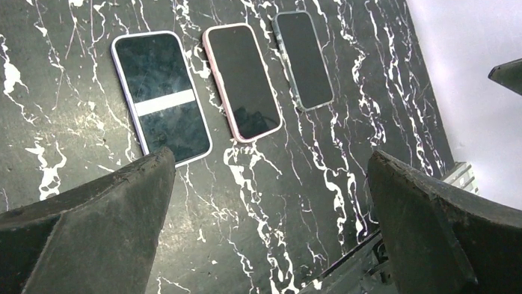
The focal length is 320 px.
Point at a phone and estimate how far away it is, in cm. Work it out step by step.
Location: (231, 47)
Edges: (224, 25), (260, 137)
Size in the image = √((260 - 224)² + (137 - 25)²) = 118 px
Real size ≈ 15.1 cm
Depth = focal length × real size / size in the image = 320 × 15.1 / 118 = 40.9 cm
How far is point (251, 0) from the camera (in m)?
0.462
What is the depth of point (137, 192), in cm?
10.9
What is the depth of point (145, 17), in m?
0.369
